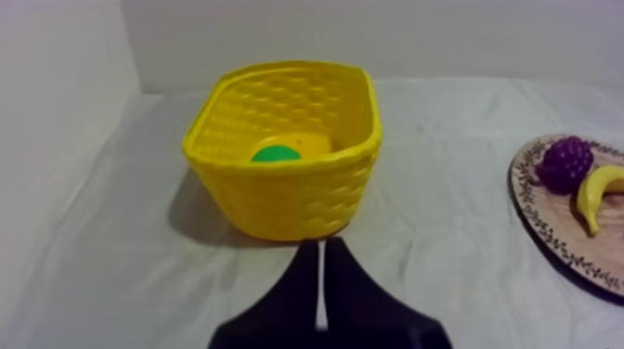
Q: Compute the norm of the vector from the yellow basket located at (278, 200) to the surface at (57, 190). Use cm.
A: 34.5 cm
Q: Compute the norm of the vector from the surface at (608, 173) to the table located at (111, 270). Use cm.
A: 63.9 cm
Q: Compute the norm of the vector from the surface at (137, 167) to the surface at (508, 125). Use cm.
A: 60.0 cm
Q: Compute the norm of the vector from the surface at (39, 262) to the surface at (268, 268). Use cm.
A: 30.6 cm
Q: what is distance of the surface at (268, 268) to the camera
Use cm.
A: 34.8 cm
